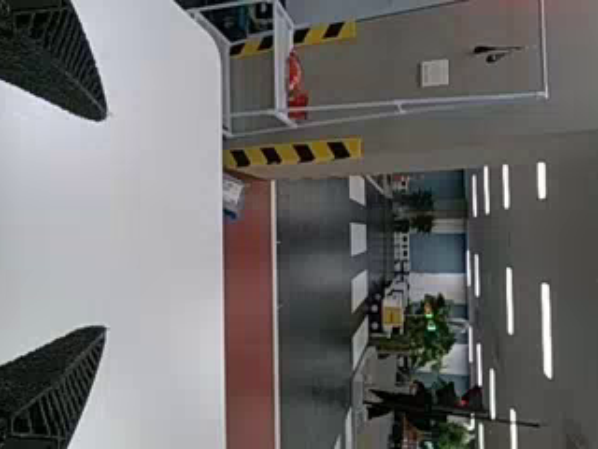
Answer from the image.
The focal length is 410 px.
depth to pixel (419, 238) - 9.77 meters
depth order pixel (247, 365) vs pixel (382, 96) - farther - pixel (247, 365)
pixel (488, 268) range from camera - 8.68 meters
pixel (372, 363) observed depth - 8.11 meters
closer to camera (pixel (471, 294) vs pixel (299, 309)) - pixel (299, 309)
